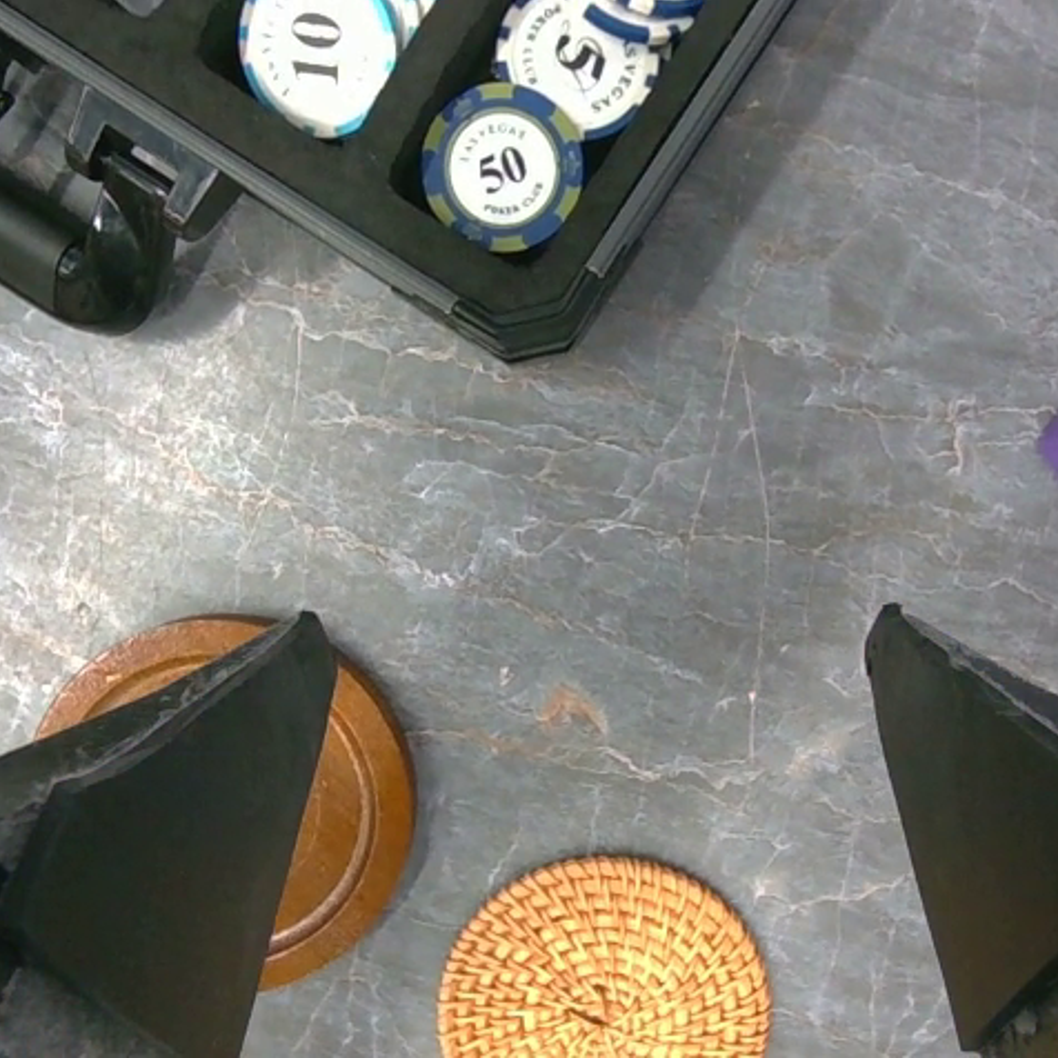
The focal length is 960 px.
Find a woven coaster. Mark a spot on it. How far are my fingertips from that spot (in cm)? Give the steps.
Where the fingertips would meet: pixel (598, 636), depth ≈ 15.0 cm
Woven coaster: pixel (603, 967), depth ≈ 28.4 cm
Forward = object depth - fingertip depth = 28.4 - 15.0 = 13.4 cm
Right of the fingertips ≈ 0.0 cm
Down from the fingertips ≈ 11.4 cm
Total distance = sqrt(forward^2 + right^2 + down^2) = sqrt(13.4^2 + 0.0^2 + 11.4^2) = 17.6 cm
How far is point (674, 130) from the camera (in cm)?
22.6
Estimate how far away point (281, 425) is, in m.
0.276
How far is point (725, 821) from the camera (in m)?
0.288
